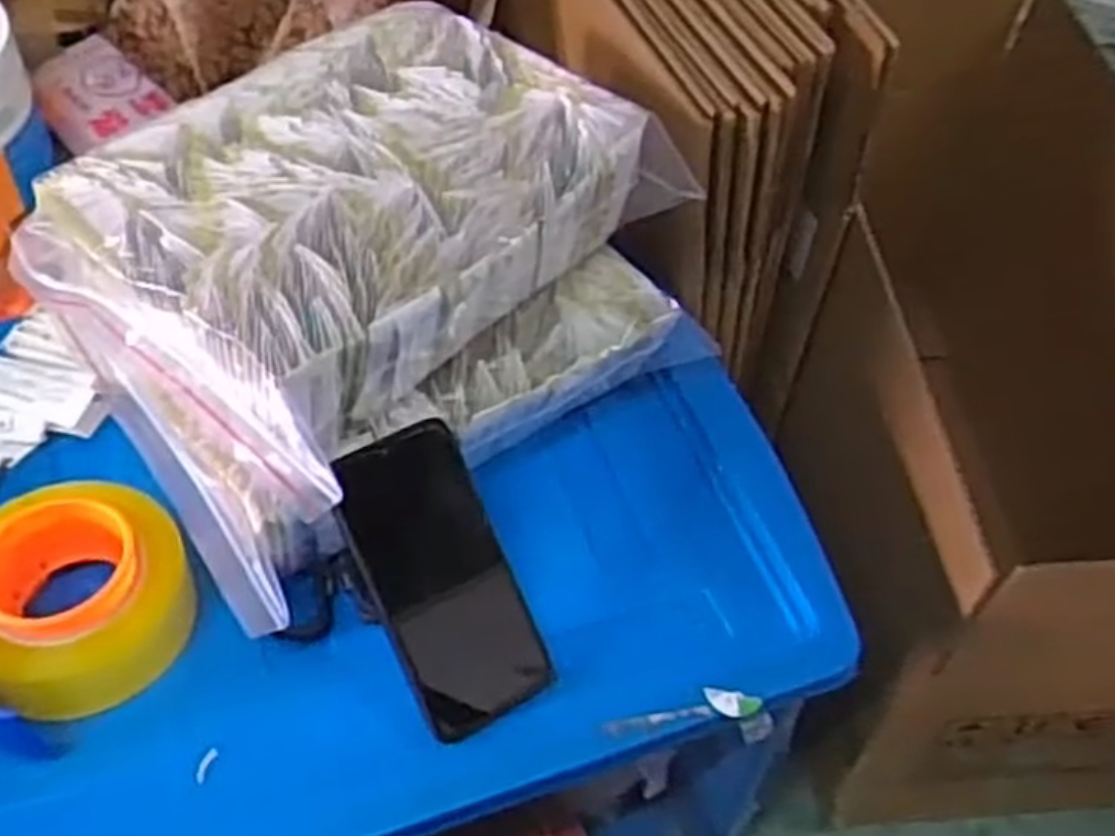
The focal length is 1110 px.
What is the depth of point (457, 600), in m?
0.605
